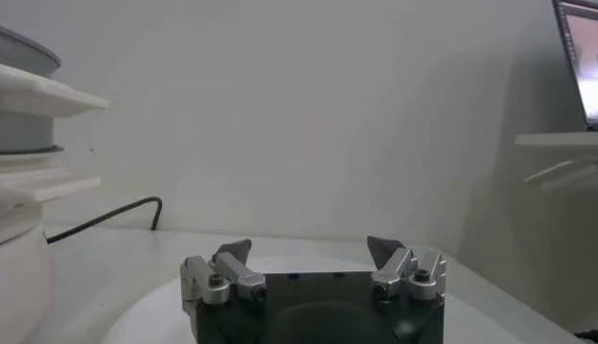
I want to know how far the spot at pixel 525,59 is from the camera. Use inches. 22.4 in.
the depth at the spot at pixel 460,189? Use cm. Roughly 58.5 cm from the viewpoint.
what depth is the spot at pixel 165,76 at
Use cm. Close to 52.0 cm.
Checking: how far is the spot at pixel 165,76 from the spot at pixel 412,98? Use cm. 42.1 cm
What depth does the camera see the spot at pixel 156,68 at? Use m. Looks like 0.517 m.
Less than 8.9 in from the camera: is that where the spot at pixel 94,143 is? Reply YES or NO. NO
